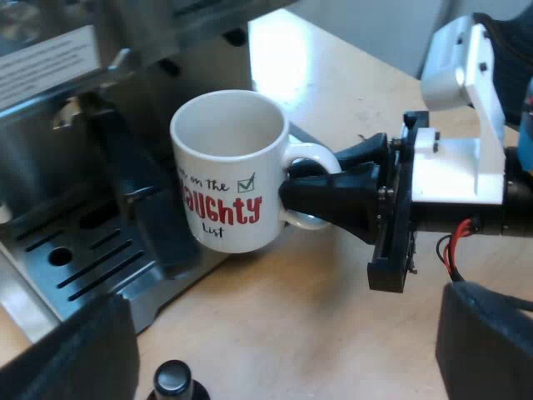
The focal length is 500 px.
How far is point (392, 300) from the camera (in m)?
0.464
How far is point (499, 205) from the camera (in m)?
0.297
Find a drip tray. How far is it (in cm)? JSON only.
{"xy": [91, 251], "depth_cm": 40.6}
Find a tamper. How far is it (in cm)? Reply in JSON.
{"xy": [173, 379], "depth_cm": 32.9}
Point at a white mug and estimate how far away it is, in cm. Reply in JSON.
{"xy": [224, 180], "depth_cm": 32.4}
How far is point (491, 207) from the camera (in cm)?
29.9
